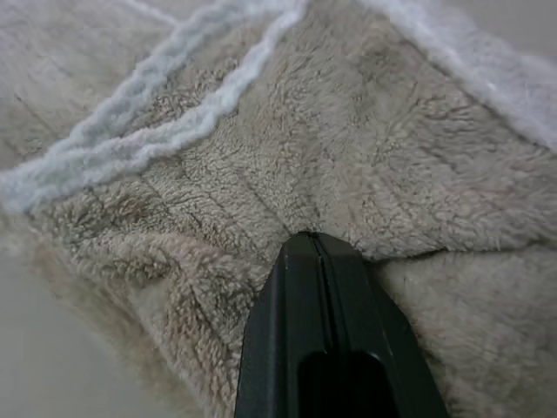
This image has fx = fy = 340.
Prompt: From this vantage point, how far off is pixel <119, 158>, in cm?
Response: 10

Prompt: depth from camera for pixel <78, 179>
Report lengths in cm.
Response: 9

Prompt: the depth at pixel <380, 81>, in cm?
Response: 9

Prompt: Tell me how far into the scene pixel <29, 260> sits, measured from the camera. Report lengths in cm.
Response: 9

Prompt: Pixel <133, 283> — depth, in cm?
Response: 9

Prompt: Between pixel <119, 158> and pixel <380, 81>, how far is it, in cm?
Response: 7

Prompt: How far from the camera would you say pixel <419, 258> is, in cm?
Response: 8

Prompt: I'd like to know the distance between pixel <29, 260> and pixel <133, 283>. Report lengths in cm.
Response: 3

